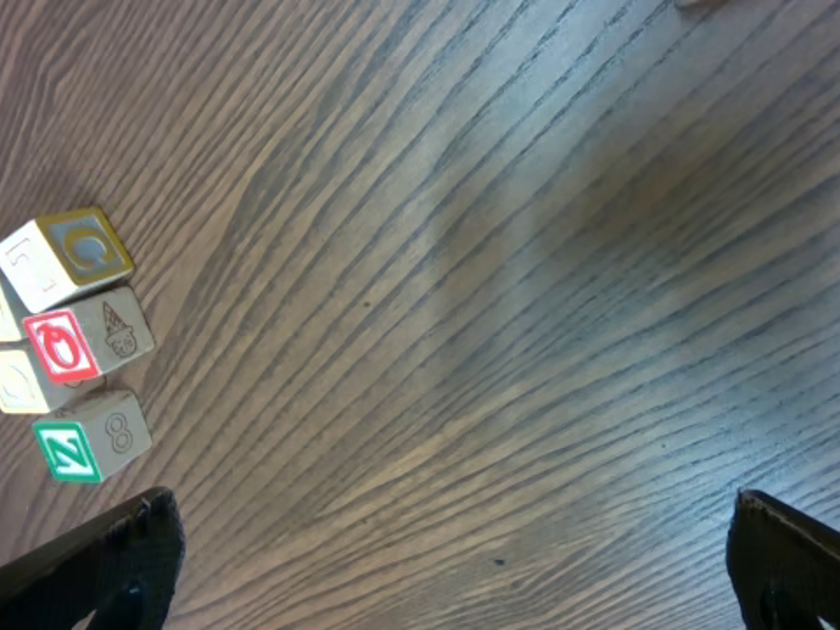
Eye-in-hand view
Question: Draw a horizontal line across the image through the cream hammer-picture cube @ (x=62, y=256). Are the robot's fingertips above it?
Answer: no

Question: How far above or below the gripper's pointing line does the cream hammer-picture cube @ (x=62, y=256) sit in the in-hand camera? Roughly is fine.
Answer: up by 2 millimeters

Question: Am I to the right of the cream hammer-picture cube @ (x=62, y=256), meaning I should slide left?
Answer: yes

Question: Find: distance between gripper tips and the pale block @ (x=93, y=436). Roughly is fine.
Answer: roughly 222 millimeters

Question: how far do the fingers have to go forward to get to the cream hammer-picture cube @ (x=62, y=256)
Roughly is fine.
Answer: roughly 129 millimeters

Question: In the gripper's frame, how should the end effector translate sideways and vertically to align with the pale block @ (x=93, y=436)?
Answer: left by 159 millimeters, down by 82 millimeters

